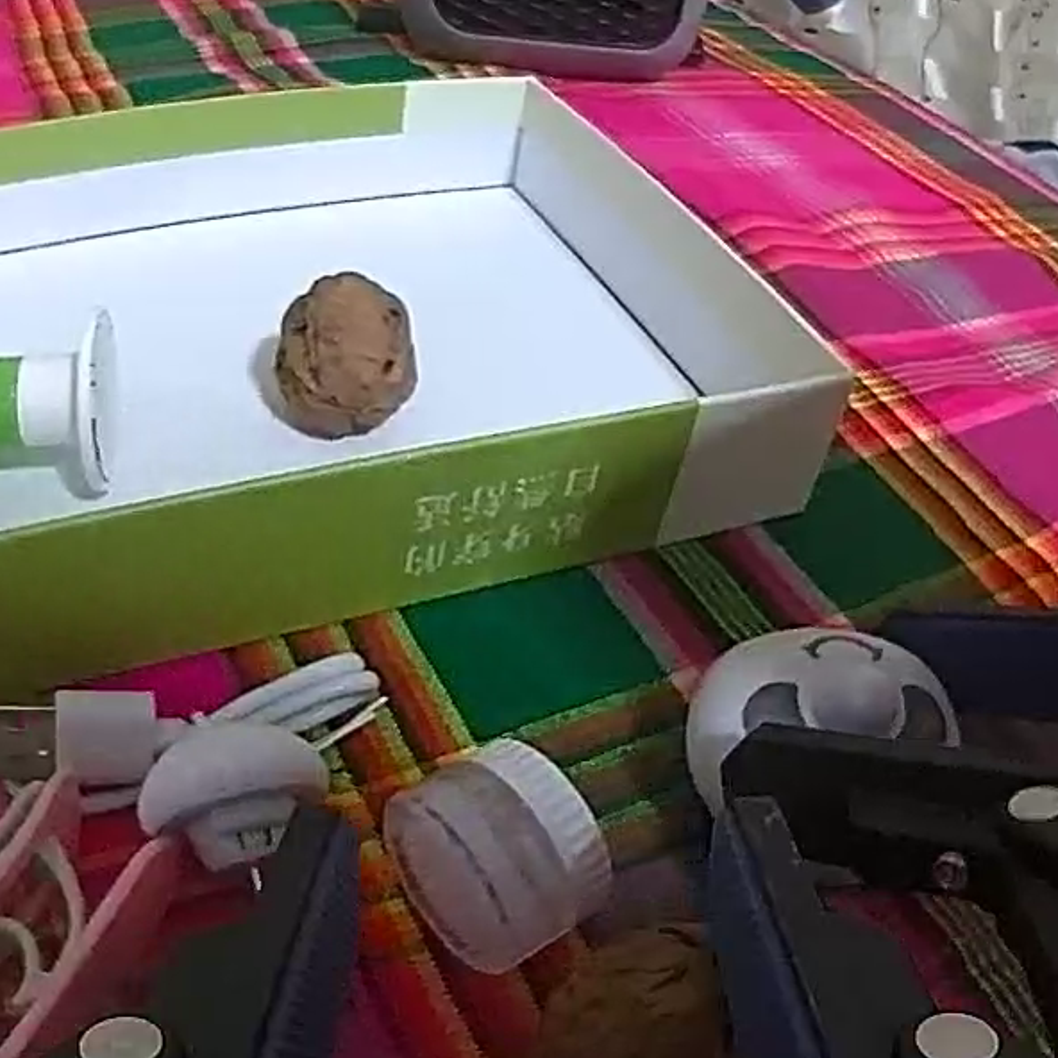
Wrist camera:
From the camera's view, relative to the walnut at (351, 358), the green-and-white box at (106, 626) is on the left.
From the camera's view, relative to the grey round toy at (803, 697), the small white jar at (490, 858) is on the left.
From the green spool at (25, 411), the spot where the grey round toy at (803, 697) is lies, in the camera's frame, 12.8 centimetres right, 4.5 centimetres down and 2.5 centimetres back.
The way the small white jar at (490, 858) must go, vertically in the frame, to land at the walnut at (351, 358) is up.
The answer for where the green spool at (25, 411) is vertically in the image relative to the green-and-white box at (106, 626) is up.
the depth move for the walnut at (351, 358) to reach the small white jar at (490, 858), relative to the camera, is closer
